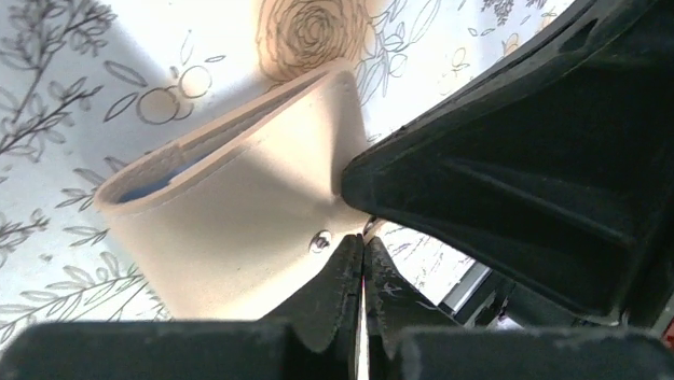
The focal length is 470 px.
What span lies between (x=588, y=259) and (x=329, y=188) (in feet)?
0.232

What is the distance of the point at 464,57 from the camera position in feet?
0.617

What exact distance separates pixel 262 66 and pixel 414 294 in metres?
0.072

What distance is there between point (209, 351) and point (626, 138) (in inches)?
3.66

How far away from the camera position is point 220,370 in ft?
0.106

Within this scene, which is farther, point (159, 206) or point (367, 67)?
point (367, 67)

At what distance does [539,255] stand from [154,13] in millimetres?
106

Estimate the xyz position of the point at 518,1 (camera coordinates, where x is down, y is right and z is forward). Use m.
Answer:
(-0.082, 0.079, 0.195)

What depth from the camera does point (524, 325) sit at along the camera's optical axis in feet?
1.198

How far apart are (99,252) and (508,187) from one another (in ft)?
0.334

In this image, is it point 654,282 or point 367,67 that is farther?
point 367,67

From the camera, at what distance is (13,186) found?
98mm

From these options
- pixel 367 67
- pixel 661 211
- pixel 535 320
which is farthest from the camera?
pixel 535 320

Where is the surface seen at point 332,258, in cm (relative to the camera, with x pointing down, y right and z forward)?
(1.7, -0.1, 11.8)

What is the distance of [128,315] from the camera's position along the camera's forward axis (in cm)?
13.6

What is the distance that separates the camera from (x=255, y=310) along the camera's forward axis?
144 millimetres

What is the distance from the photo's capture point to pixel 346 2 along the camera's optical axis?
132mm

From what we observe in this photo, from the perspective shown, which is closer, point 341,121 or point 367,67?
point 341,121

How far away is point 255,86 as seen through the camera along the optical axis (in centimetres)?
12.6

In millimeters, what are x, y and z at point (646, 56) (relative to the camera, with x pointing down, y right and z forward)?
(-24, 55, 77)

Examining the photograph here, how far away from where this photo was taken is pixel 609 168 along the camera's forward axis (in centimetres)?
9.7

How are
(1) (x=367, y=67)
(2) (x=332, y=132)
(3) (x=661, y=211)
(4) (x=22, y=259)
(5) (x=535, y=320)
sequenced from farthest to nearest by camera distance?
(5) (x=535, y=320) → (1) (x=367, y=67) → (2) (x=332, y=132) → (4) (x=22, y=259) → (3) (x=661, y=211)

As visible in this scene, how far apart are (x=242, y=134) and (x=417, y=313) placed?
0.198 ft
